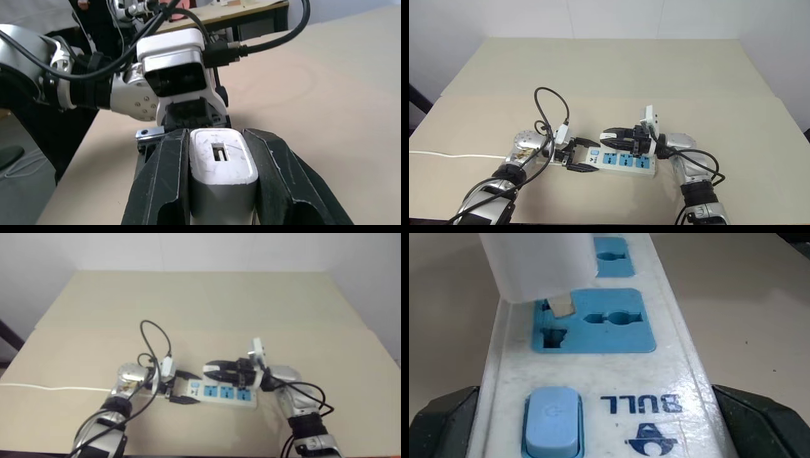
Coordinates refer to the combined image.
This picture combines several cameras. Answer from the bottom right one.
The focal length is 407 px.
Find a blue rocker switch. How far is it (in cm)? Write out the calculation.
Pixel: (551, 423)
Opposite edges: (524, 424), (580, 424)
Size in pixels = 580 - 524 = 56 px
Actual size ≈ 1.2 cm
Distance = focal length * actual size / size in pixels = 407 * 1.2 / 56 = 8.7 cm
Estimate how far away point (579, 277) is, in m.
0.09
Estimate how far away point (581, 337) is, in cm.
11.0
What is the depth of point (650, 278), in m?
0.14
